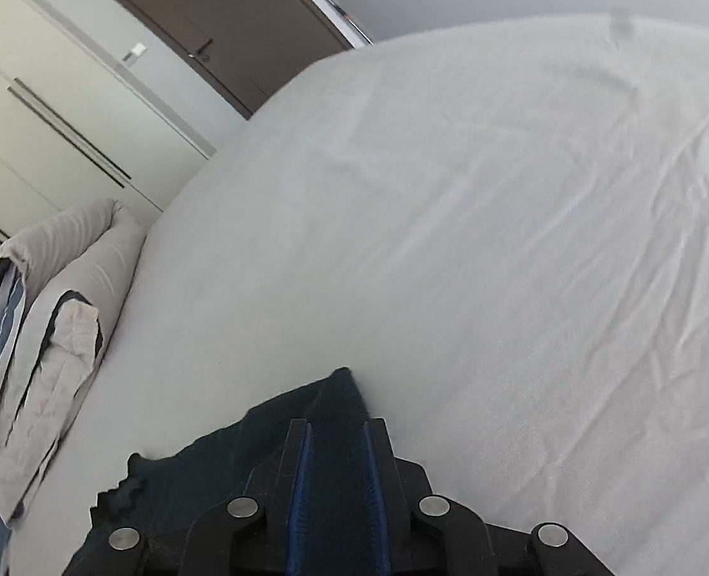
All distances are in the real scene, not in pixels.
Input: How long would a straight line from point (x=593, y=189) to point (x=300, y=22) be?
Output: 247.1 centimetres
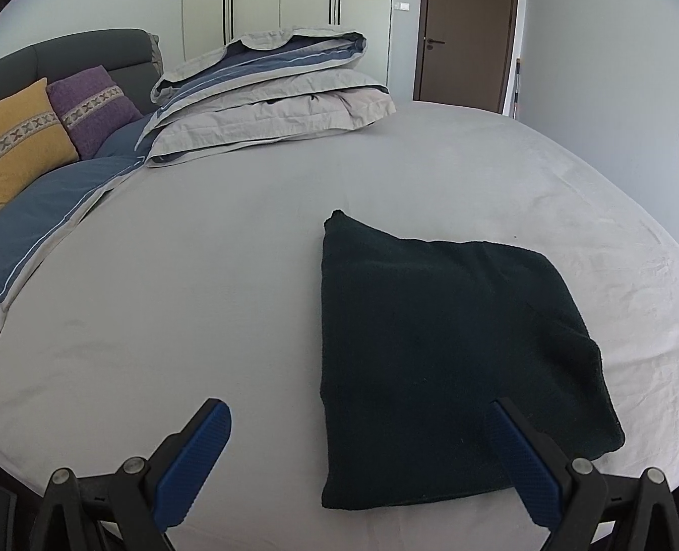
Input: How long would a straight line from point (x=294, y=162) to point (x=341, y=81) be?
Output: 31.2 centimetres
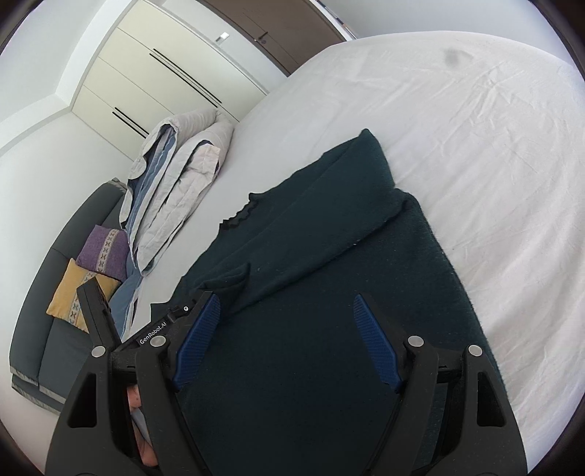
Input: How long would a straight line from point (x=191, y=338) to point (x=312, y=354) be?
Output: 12.9 centimetres
